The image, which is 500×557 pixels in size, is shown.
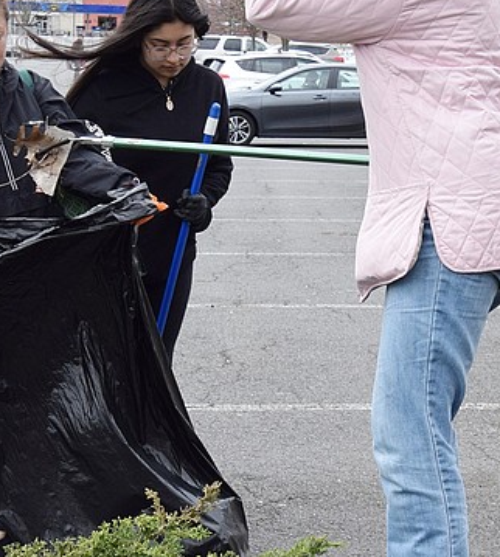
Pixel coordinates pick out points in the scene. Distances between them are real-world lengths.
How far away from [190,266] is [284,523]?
3.07 feet

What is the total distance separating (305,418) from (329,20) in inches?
128

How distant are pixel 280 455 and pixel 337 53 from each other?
106ft

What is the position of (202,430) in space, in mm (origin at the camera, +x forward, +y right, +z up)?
(5635, -202, -650)

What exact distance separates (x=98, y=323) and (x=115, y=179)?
1.38 feet

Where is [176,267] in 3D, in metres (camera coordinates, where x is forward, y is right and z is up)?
(4.29, -0.24, 0.04)

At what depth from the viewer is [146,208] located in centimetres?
350

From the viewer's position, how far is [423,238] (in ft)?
9.67

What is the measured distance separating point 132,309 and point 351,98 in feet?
62.3

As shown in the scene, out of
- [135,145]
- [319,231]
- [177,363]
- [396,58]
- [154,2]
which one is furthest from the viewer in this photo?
[319,231]

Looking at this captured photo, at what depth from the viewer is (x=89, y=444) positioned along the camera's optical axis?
3442mm

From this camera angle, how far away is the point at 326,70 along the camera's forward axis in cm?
2259

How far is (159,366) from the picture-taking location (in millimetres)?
3563

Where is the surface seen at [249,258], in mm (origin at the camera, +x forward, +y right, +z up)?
(10583, -7, 161)

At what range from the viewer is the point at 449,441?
3047mm

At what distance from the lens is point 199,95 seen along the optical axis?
443cm

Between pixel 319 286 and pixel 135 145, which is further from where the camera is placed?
pixel 319 286

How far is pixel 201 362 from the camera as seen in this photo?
22.7 feet

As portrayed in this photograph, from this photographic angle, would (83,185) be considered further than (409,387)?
Yes

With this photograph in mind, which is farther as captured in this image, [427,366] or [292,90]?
[292,90]

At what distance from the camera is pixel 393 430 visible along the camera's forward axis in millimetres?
3013

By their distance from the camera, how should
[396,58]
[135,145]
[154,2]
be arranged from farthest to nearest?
[154,2] → [135,145] → [396,58]

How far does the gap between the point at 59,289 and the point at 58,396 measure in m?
0.28
